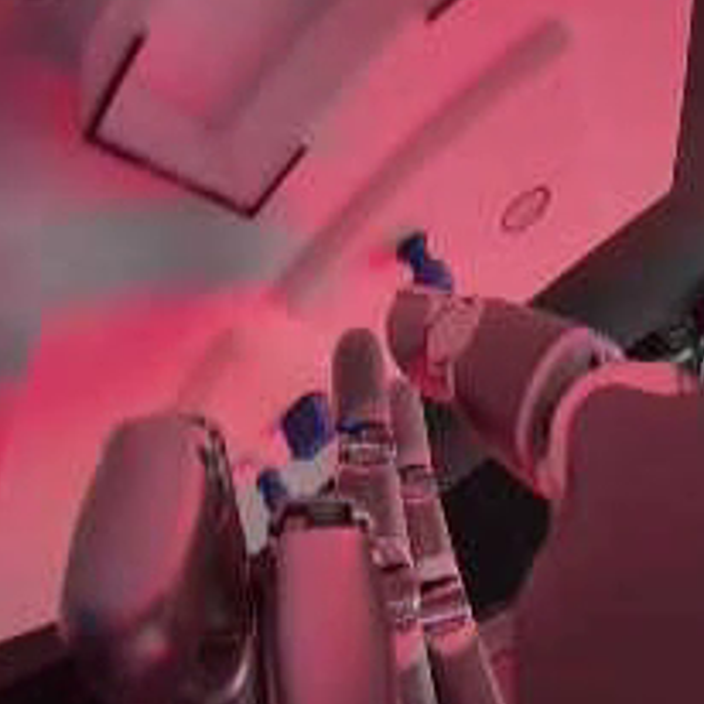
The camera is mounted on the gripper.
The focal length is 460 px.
Estimate the camera's range to the spot at pixel [647, 258]. Measure in m. Looks like 0.313 metres.
Identify whichever of the spot at pixel [264, 268] and the spot at pixel [531, 49] lies farther from the camera. The spot at pixel [264, 268], it's more distant.
Which is at a greater distance from the camera, the spot at pixel [510, 128] or the spot at pixel [541, 1]? The spot at pixel [510, 128] is further away.
I need the actual distance from the spot at pixel [531, 49] to the spot at pixel [264, 268], not the on-screen one. Measure in m. Looks like 0.093 metres.
Estimate the distance from the camera to the spot at pixel [353, 148]. Measure in m. Estimated at 0.128 metres.
Report the depth value at the spot at pixel [285, 452]. Measure in m. About 0.247 metres.
